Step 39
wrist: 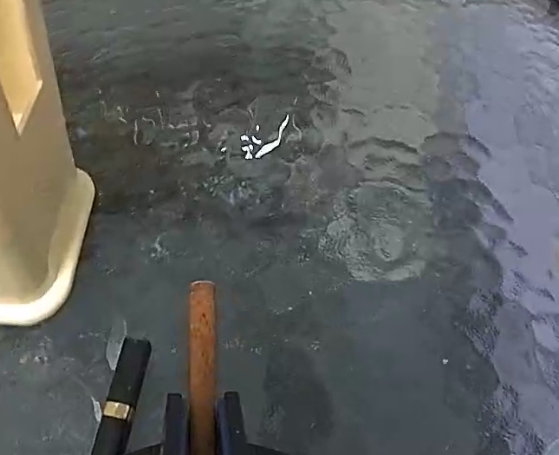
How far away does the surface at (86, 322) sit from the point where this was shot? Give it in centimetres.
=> 14.5 centimetres
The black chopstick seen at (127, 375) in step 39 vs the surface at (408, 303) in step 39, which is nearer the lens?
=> the black chopstick seen at (127, 375) in step 39
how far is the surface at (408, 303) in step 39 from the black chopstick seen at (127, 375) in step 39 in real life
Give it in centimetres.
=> 8.4 centimetres
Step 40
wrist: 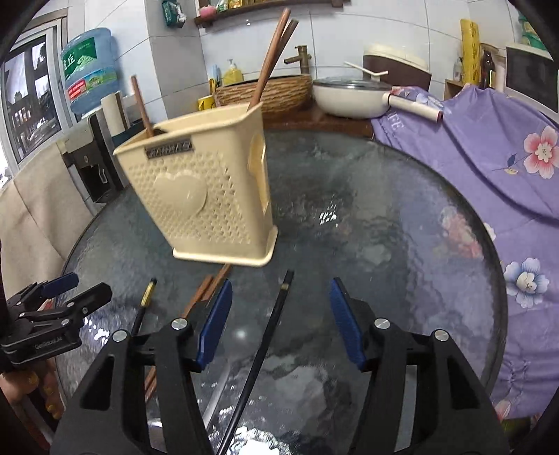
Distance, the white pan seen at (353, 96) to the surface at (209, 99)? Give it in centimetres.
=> 71.0 centimetres
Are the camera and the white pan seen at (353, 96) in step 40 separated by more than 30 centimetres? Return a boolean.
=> true
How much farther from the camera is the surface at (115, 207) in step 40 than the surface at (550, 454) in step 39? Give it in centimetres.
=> 26.5 centimetres
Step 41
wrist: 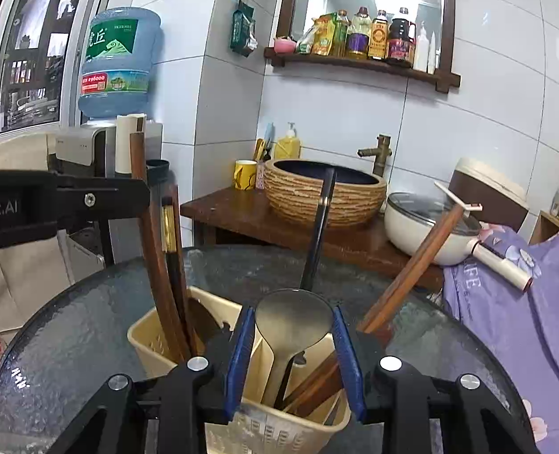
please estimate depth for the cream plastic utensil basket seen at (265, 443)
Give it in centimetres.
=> 13.7 centimetres
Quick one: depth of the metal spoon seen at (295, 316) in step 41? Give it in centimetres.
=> 12.1 centimetres
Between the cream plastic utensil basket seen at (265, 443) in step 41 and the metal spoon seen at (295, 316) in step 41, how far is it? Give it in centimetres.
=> 10.3 centimetres
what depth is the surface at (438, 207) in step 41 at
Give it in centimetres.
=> 67.6 centimetres
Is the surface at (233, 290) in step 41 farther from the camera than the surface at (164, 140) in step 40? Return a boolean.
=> true
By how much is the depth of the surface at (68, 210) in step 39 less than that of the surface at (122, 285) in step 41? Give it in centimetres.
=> 26.7 centimetres
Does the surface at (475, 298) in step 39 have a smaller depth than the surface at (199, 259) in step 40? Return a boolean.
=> true
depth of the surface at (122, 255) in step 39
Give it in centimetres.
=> 16.2 centimetres
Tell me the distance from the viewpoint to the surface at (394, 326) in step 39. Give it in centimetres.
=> 15.1 centimetres
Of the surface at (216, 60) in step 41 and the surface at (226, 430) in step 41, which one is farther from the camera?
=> the surface at (216, 60) in step 41
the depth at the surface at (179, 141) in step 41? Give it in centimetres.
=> 84.2 centimetres
